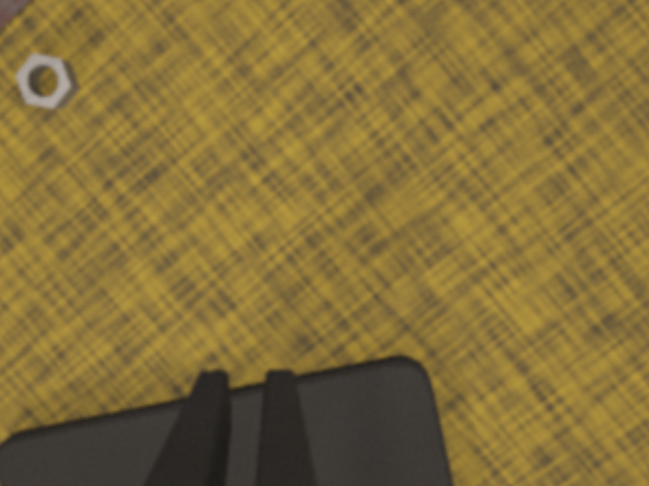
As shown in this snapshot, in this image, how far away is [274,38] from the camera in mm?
214

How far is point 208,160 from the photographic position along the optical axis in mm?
220

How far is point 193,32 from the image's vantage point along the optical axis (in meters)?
0.214

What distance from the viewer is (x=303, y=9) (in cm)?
21.3

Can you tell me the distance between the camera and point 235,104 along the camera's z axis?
0.218 m

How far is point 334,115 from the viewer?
0.713 ft

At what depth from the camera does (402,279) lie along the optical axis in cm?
22.5

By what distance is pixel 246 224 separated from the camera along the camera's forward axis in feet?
0.732
